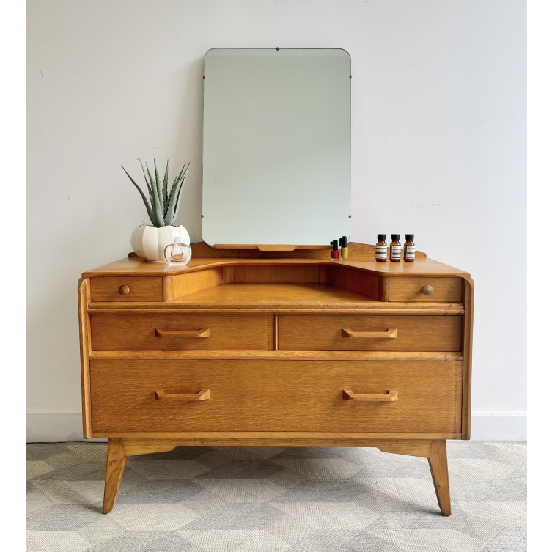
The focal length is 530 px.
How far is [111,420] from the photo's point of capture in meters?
1.91

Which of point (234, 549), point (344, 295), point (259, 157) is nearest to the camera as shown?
point (234, 549)

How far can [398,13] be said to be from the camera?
2455mm

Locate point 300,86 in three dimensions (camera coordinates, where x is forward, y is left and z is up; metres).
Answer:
(2.43, -0.12, 0.87)

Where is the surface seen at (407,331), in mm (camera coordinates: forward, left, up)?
(1889, -474, -200)

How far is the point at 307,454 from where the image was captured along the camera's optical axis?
2.43m

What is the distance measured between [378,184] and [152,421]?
1.48 m

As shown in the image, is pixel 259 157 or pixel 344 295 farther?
pixel 259 157

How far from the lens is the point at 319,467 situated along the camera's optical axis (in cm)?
231

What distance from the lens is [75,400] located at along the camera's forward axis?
2627mm

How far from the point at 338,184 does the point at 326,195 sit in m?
0.07

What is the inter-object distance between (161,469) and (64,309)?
0.92m

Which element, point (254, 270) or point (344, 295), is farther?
point (254, 270)

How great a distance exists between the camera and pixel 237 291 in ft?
7.08

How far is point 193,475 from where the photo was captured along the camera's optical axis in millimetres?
2240

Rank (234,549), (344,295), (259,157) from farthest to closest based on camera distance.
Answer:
(259,157)
(344,295)
(234,549)

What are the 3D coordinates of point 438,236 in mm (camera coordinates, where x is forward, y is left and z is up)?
(2545, -784, 192)

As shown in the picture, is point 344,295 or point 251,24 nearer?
point 344,295

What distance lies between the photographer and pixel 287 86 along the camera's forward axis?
243 centimetres

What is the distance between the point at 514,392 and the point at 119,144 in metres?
2.28

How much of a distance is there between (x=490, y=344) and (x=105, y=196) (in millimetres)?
2019

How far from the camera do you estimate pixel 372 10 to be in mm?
2454

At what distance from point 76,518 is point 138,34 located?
6.88 feet
